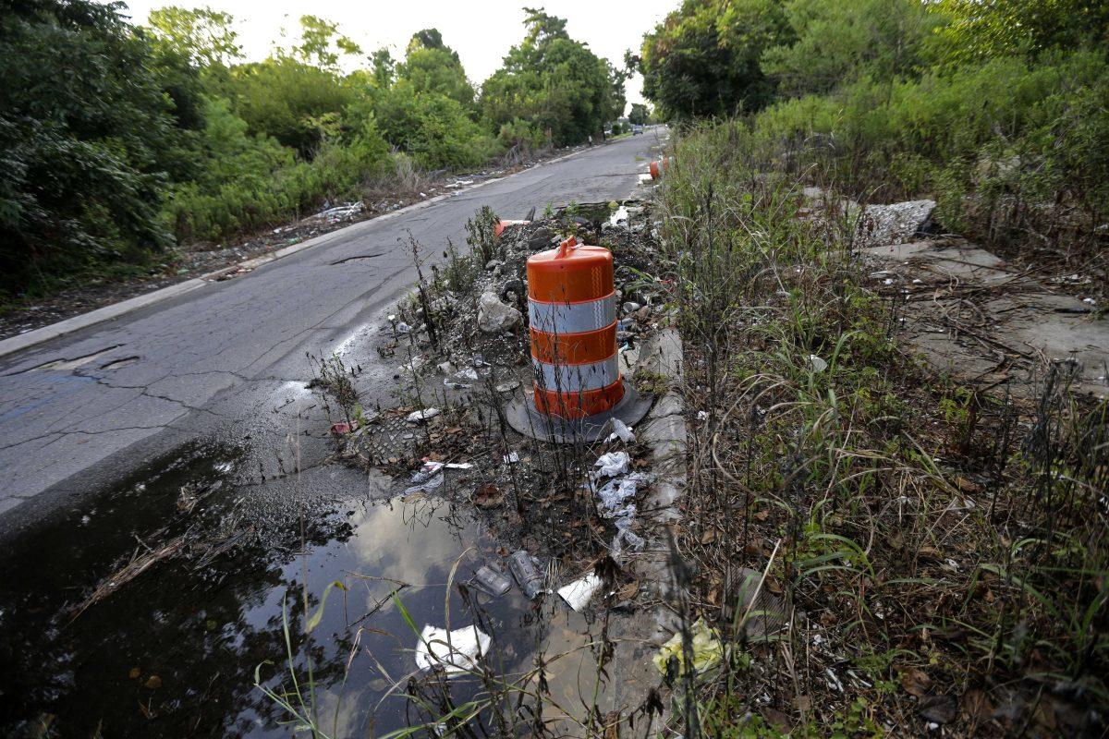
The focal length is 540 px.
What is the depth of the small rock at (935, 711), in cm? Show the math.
Edge pixels: (918, 708), (956, 708)
Actual span ≈ 10.6 cm
Span in the image = 956 − 918 = 38 px
Distance = focal length × actual span / span in the image = 540 × 10.6 / 38 = 150.6 cm
